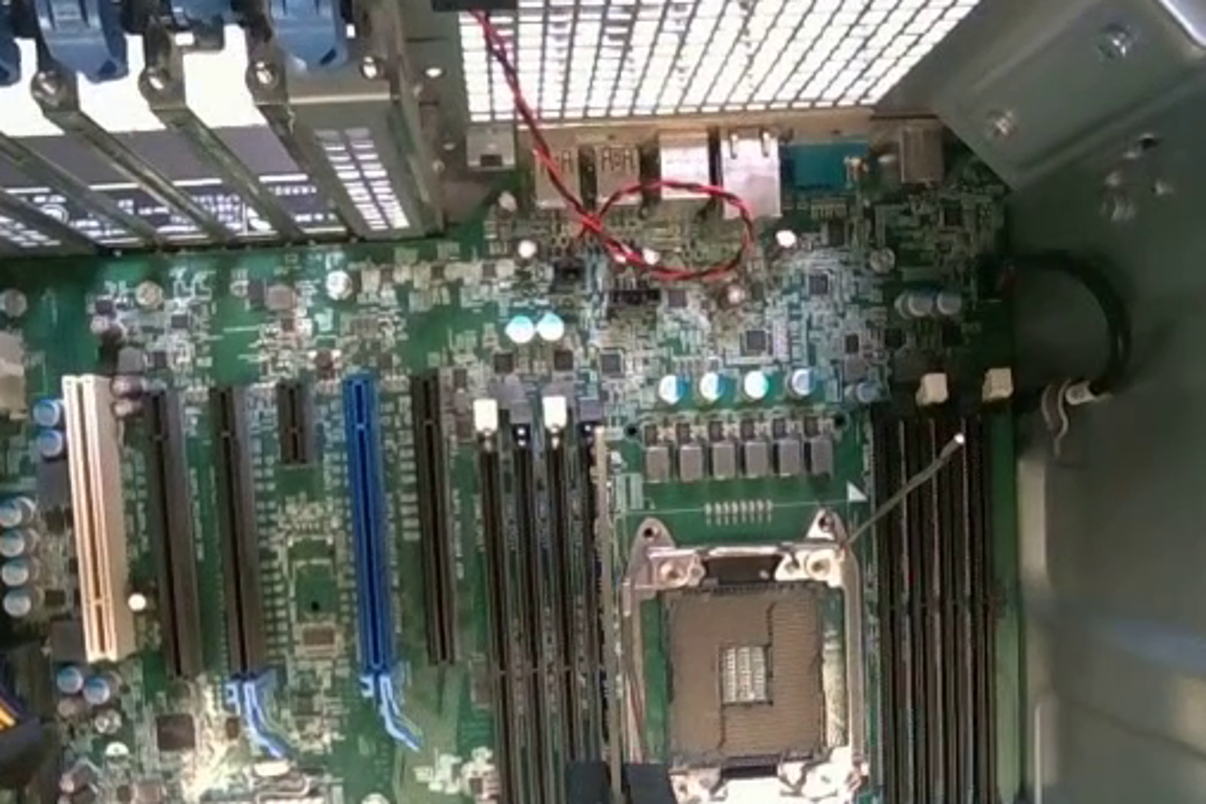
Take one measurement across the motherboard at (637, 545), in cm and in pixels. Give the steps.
Real span ≈ 32.1 cm
Endpoints: (5, 584), (1014, 523)
Span in the image = sqrt((1014 - 5)^2 + (584 - 523)^2) = 1011 px
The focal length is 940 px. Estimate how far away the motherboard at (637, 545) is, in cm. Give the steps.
Distance from the camera = focal length * real span / span in the image = 940 * 32.1 / 1011 = 29.8 cm
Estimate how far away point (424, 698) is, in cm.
30.2
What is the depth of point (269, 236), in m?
0.285
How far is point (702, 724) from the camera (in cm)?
30.3
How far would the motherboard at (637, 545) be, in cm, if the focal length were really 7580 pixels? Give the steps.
Distance from the camera = focal length * real span / span in the image = 7580 * 32.1 / 1011 = 240.7 cm
